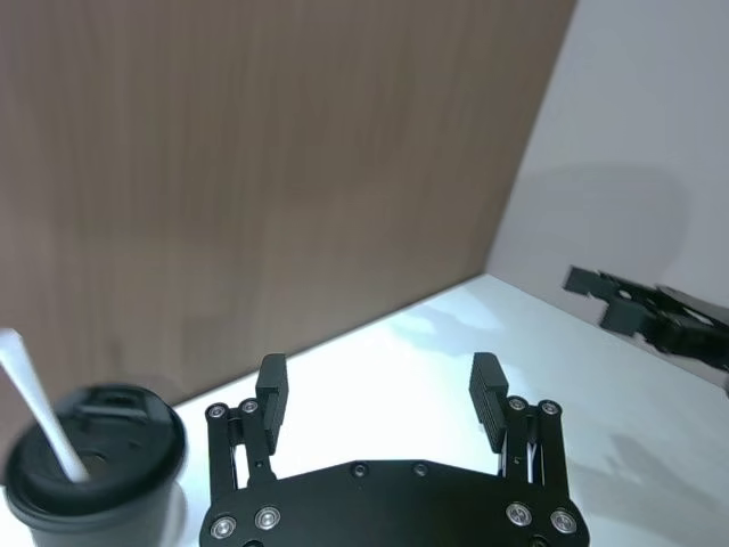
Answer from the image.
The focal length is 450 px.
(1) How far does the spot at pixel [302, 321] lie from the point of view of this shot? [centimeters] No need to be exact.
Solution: 47cm
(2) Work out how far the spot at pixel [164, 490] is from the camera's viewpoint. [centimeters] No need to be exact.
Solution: 26cm
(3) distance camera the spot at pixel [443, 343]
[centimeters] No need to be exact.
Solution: 64cm
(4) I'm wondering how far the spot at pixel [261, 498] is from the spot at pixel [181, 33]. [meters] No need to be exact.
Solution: 0.27m
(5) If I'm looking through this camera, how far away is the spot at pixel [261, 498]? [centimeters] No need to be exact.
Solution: 13cm
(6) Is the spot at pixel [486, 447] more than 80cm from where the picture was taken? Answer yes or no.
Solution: no
